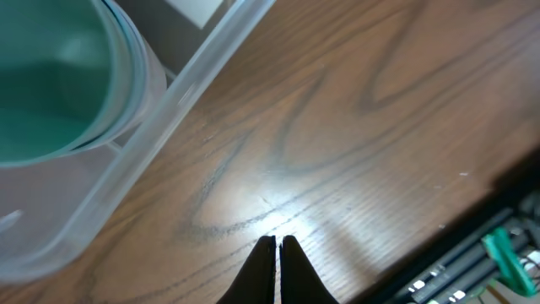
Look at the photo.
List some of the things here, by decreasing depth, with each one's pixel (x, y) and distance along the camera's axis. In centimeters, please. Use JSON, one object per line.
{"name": "green plastic object", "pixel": [498, 244], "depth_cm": 26.1}
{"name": "white plastic bin", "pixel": [51, 211], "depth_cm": 21.9}

